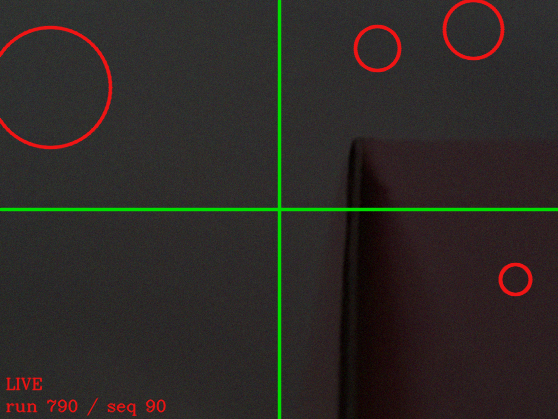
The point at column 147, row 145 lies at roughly 243 mm from the camera.
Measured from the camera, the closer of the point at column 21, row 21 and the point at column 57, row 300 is the point at column 57, row 300.
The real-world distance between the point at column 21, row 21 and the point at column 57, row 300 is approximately 108 mm.
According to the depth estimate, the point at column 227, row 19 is 264 mm from the camera.
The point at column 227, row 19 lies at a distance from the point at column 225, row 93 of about 32 mm.
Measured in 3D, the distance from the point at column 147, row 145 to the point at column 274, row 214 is 52 mm.
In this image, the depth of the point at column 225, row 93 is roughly 253 mm.
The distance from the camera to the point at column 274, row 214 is 237 mm.
